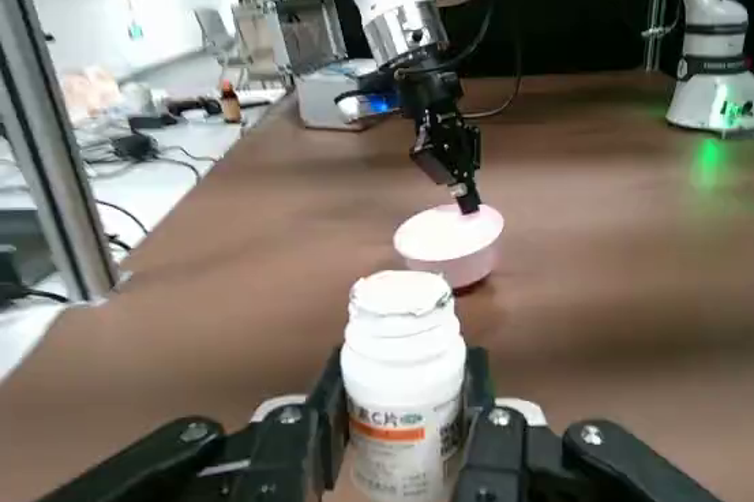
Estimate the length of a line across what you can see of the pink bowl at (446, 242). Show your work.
Real span ≈ 11.1 cm
Opposite edges: (394, 244), (496, 248)
Apparent span = √((496 − 394)² + (248 − 244)²) = 102 px
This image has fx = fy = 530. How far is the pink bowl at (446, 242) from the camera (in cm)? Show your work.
Distance = focal length × real span ÷ apparent span = 530 × 11.1 ÷ 102 = 57.7 cm
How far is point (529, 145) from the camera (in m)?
1.03
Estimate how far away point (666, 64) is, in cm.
165.8
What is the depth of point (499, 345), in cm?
48.9
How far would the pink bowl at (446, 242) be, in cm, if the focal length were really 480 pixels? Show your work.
Distance = focal length × real span ÷ apparent span = 480 × 11.1 ÷ 102 = 52.2 cm
